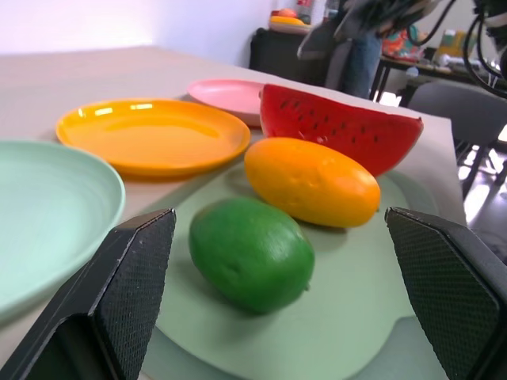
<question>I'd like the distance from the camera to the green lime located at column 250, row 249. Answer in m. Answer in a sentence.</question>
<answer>From where the picture was taken, the green lime located at column 250, row 249 is about 0.151 metres away.</answer>
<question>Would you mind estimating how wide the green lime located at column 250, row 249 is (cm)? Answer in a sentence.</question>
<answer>The true width of the green lime located at column 250, row 249 is 6.8 centimetres.</answer>
